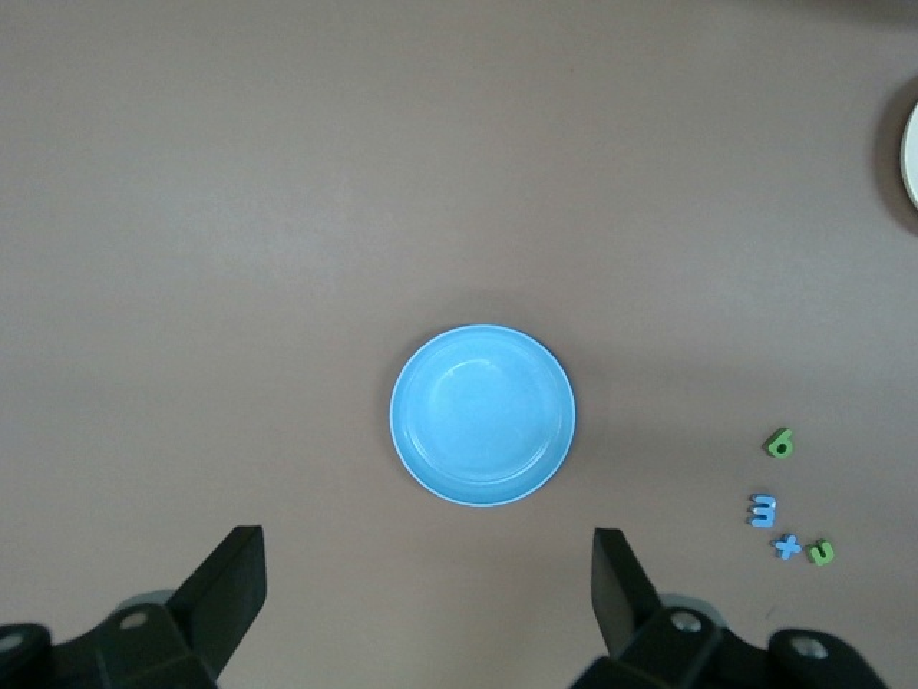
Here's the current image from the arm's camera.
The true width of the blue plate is 19.9 centimeters.
